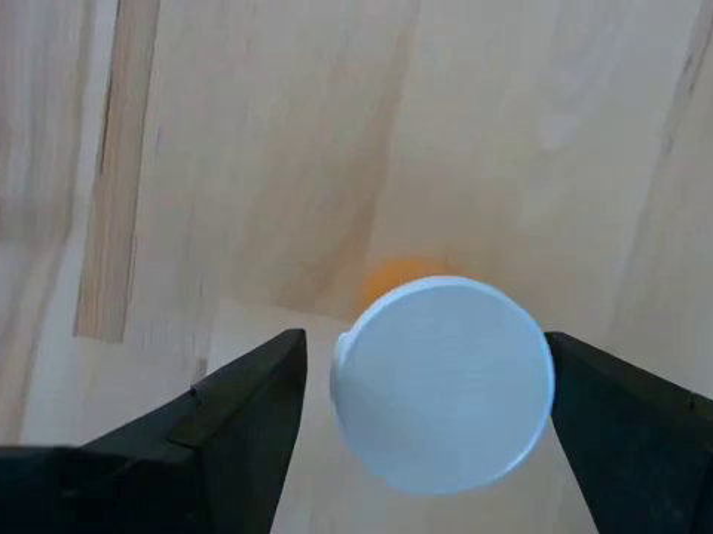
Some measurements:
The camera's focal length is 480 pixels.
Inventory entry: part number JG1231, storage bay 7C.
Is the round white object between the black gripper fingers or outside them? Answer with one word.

Between

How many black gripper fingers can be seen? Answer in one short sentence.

There are two black gripper fingers.

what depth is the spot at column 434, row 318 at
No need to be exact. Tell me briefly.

Around 10 cm.

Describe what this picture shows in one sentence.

A round white lid, with a bit of orange showing behind it, sits between black gripper fingers above a light wooden surface.

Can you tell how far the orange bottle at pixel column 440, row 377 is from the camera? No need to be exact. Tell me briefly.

About 10 cm from the camera.

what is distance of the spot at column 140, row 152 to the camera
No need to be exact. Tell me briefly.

16 cm.

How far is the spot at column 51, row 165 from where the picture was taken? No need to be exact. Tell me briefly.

16 cm or so.

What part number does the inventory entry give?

Part number JG1231

